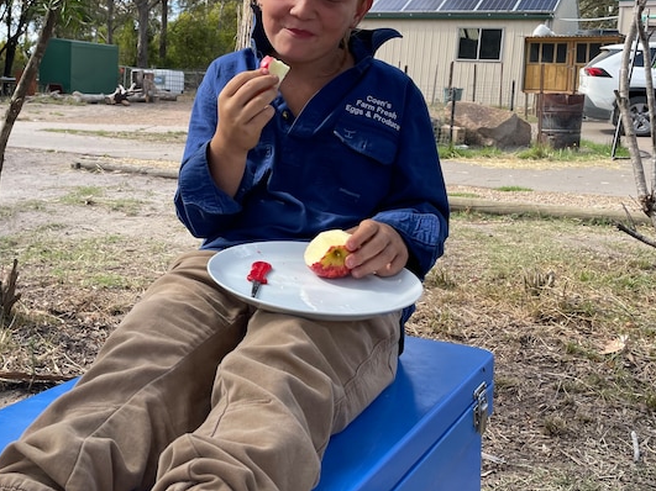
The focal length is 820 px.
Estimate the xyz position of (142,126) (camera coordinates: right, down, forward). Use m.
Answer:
(-3.49, -2.25, 15.15)

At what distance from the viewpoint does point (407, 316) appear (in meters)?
1.95

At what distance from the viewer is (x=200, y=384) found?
152 centimetres

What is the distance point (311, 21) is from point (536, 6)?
20.4 metres

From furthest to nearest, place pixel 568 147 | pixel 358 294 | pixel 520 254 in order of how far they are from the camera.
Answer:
pixel 568 147, pixel 520 254, pixel 358 294

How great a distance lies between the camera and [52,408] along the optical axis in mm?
1305

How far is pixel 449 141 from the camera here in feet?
37.8

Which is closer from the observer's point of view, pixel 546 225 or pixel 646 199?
pixel 646 199

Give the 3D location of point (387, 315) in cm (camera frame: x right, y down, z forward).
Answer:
(12, 14, 170)

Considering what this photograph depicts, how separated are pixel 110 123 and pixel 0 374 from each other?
13541mm

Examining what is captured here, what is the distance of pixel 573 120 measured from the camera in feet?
37.5

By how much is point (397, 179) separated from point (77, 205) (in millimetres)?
4697

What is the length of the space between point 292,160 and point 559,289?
2.31 m

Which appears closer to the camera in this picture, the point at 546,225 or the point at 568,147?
the point at 546,225

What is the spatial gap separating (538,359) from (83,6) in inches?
85.8

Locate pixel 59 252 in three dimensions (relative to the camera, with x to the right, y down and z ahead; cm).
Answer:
(-150, 4, 449)

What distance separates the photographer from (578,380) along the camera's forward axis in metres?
2.97

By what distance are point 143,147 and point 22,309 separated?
7.92m

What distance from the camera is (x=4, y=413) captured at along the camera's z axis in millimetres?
1601

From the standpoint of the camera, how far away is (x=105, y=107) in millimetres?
20387

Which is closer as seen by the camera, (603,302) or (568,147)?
(603,302)

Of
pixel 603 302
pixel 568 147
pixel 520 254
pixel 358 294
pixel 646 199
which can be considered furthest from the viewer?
pixel 568 147

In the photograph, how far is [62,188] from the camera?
23.1ft
